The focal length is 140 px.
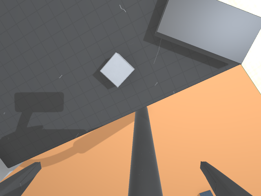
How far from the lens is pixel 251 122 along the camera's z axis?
103.3cm

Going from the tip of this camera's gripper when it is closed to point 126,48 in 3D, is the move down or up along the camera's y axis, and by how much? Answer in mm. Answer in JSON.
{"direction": "up", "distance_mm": 126}

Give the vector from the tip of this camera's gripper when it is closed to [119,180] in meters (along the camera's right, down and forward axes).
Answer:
(-0.085, 0.659, 1.123)

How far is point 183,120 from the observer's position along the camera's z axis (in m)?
1.062

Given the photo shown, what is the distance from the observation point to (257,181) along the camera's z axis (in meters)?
1.144

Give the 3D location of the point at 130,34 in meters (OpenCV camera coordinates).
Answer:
(0.000, -0.100, 0.228)

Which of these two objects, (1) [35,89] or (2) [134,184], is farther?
(2) [134,184]

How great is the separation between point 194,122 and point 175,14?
1.007 m

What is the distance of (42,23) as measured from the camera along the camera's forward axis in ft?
0.760

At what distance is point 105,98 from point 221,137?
1135 millimetres

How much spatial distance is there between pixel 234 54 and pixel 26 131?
37.9cm

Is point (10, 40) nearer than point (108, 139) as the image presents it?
Yes

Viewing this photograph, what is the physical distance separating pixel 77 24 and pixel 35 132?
216mm

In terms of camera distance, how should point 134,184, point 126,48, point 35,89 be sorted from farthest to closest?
point 134,184, point 35,89, point 126,48

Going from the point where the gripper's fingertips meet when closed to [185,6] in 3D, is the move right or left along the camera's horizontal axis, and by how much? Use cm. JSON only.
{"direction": "right", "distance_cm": 8.1}

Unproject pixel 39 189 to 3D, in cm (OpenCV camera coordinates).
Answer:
(-82.2, 82.6, 129.7)

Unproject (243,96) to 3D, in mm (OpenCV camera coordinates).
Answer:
(783, -7, 994)

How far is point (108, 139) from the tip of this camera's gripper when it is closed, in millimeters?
1089

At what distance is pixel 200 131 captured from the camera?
107.3 centimetres

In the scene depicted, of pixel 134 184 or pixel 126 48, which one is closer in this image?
pixel 126 48

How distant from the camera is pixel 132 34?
0.747 ft

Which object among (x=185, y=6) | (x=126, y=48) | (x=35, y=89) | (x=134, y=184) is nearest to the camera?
(x=185, y=6)

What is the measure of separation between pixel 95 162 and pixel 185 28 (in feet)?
4.058

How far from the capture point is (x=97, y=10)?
22.2cm

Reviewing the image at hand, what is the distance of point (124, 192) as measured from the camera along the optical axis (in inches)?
49.16

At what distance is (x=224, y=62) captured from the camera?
0.751ft

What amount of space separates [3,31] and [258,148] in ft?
5.010
